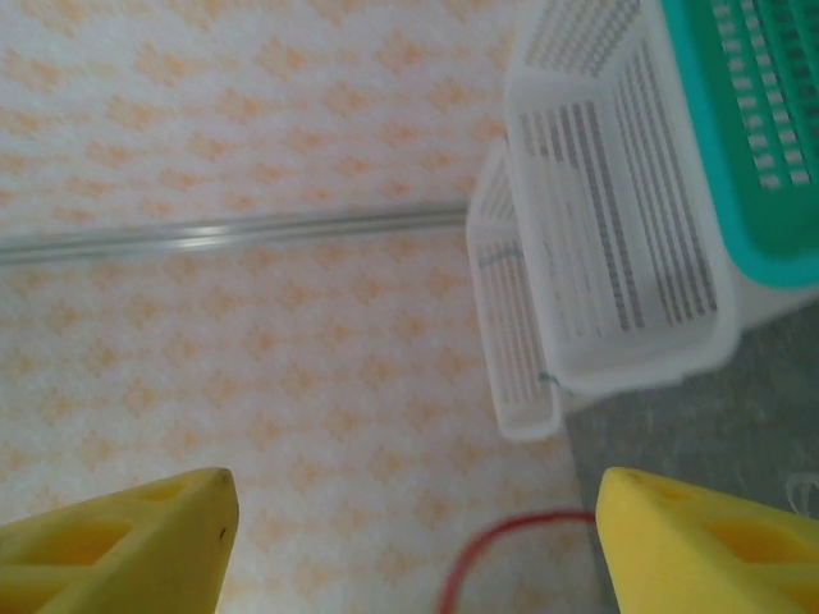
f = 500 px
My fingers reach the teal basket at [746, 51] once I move 6.5 inches to the right, 3.0 inches up and 8.2 inches forward.
